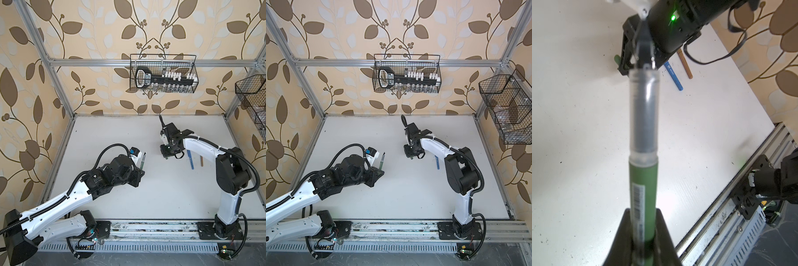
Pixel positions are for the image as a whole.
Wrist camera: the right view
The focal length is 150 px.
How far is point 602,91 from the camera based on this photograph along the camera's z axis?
0.30 m

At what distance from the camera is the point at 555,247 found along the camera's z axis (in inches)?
7.86

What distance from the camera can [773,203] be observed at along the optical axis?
0.47m

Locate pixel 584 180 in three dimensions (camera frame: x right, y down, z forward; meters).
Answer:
(-0.142, 0.077, 0.243)

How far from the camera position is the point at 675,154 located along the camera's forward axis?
35.3 cm

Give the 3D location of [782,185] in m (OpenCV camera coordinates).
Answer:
(0.248, 0.105, 0.362)

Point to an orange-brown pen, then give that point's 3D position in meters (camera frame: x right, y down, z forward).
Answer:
[684,65], at (0.055, -0.186, 0.452)

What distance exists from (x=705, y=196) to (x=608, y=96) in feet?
1.01

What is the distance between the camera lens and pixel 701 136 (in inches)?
16.17

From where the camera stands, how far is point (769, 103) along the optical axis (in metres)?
0.65

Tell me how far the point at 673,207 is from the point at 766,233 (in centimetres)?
27.5

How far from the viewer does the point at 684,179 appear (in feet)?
1.14

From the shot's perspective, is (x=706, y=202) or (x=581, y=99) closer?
(x=581, y=99)

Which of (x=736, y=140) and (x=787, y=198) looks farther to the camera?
(x=736, y=140)

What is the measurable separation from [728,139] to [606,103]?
351 millimetres

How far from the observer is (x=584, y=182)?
241 mm

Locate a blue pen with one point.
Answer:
(673,77)

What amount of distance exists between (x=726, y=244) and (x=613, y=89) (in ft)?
1.33

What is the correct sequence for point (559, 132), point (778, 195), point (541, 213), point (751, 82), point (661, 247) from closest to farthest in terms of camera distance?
1. point (661, 247)
2. point (541, 213)
3. point (559, 132)
4. point (778, 195)
5. point (751, 82)

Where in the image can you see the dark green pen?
(642, 184)
